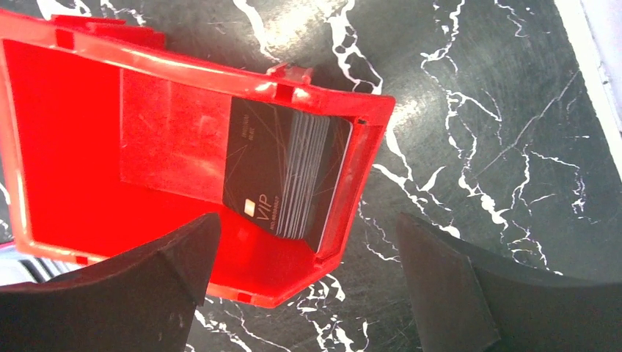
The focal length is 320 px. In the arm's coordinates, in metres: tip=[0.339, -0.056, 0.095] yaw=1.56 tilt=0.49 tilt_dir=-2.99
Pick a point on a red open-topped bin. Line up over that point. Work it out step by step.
Red open-topped bin: at (115, 105)
Going straight down, the gripper lands at: (304, 178)
Error right in the image ~ -0.125 m
Error up in the image ~ 0.039 m
Image right, in the arm's axes = (cos(yaw), sin(yaw)) = (cos(1.56), sin(1.56)) = (0.011, 1.000)
Image up, in the arm's axes = (-sin(yaw), cos(yaw)) = (-1.000, 0.011)
Move = error right * image right + error up * image up = -0.125 * (0.011, 1.000) + 0.039 * (-1.000, 0.011) = (-0.040, -0.125) m
New position = tip + move = (0.339, -0.056) + (-0.040, -0.125) = (0.299, -0.181) m
Length of the move = sqrt((-0.040)**2 + (-0.125)**2) = 0.131 m
Lined up before moving (within 0.02 m)? 0.131 >= 0.02, so no
